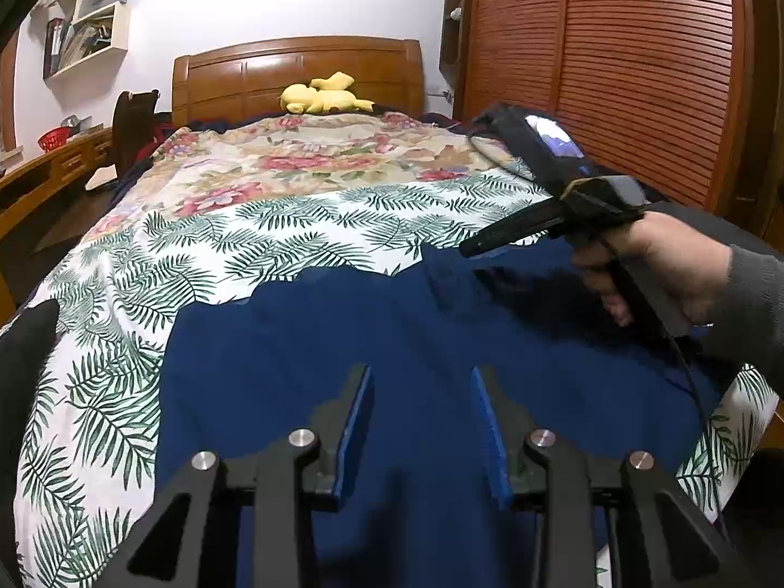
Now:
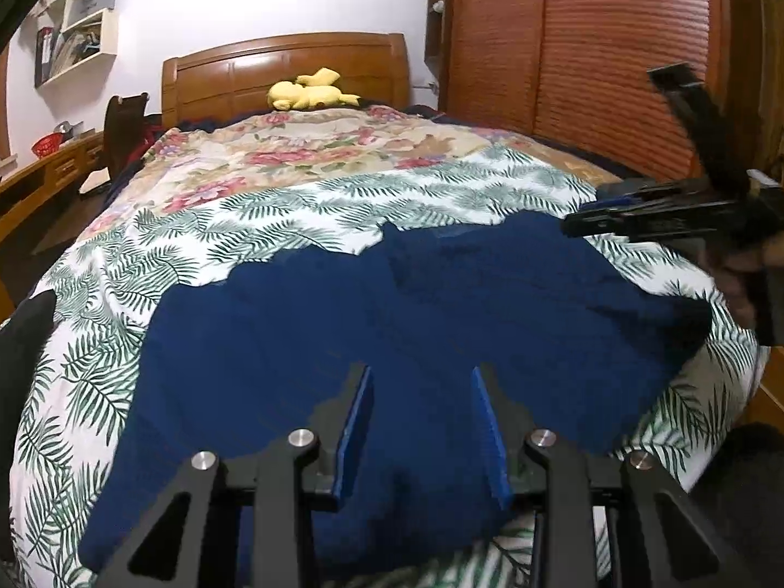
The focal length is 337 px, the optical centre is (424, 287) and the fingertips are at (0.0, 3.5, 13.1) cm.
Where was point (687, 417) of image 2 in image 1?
[720, 446]
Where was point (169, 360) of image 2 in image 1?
[186, 379]
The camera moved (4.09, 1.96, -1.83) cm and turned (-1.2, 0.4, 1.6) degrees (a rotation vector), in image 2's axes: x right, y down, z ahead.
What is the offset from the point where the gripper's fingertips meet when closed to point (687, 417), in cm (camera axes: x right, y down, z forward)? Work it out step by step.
In image 1: (720, 446)
Lens distortion: too large to triangulate
Depth ≈ 21.1 cm
Right of the camera ≈ 23.0 cm
Down from the camera ≈ 11.3 cm
Offset = (right, down, depth) - fingertips = (23.0, 11.3, 21.1) - (0.0, 3.5, 13.1) = (23.0, 7.8, 8.0) cm
Between the fingers? no
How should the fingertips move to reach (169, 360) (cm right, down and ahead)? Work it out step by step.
In image 1: (186, 379)
Lens distortion: too large to triangulate
Depth ≈ 20.2 cm
Right of the camera ≈ -19.9 cm
Down from the camera ≈ 5.6 cm
Offset = (right, down, depth) - fingertips = (-19.9, 5.6, 20.2) - (0.0, 3.5, 13.1) = (-19.9, 2.1, 7.1) cm
Between the fingers? no
